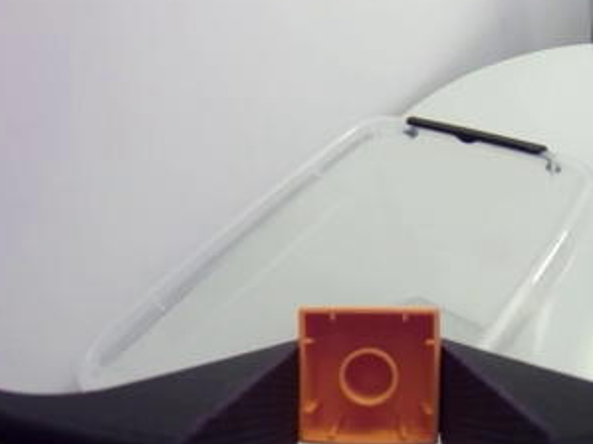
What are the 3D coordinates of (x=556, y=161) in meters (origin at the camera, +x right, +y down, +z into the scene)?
(0.149, -0.036, 0.227)

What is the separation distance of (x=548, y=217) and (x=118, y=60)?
1.395ft

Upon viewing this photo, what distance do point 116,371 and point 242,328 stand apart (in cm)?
9.5

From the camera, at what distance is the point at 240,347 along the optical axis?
0.308 metres

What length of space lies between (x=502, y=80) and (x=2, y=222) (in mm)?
758

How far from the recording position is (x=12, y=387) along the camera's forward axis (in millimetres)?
427

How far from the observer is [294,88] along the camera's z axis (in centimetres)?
57.6

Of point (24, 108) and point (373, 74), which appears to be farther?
point (373, 74)

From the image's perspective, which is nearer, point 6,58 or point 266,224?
point 266,224

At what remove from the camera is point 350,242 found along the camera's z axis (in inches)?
13.67

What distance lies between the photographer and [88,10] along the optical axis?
1.276 ft

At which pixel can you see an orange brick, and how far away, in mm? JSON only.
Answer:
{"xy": [369, 377], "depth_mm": 98}

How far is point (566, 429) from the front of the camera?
41 millimetres

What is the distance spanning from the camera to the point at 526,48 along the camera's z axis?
92.1 cm

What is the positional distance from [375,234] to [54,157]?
0.330 m

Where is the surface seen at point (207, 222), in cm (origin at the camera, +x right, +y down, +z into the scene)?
(-11.2, 0.1, 55.4)

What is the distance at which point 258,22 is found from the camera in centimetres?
51.6
